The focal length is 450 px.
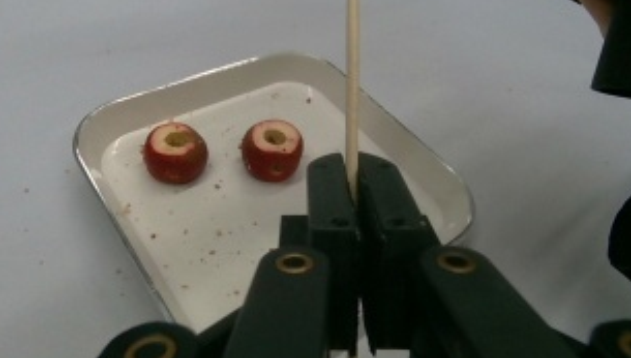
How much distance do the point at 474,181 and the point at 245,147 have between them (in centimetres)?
13.0

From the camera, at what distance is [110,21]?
290 mm

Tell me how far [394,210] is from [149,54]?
0.24 metres

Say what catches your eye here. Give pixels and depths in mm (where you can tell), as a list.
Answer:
- tray [112,125]: 218 mm
- thin wooden skewer [352,42]

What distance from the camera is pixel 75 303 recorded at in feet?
0.56

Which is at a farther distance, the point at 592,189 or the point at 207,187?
the point at 592,189

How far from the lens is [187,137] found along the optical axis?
0.692ft

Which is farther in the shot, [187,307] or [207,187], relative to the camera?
[207,187]

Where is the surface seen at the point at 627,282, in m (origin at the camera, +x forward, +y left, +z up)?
(0.225, -0.154, -0.051)

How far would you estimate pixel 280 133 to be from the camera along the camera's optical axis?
22.0 cm

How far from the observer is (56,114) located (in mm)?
229

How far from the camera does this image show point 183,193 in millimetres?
208

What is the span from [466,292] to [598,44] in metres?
0.42

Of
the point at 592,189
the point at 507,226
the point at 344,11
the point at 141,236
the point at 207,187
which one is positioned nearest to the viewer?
the point at 141,236

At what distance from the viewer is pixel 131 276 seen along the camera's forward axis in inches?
7.12

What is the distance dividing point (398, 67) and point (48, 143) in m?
0.22

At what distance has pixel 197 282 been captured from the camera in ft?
0.59

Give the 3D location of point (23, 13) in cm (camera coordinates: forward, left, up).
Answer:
(27.9, 18.8, 10.7)
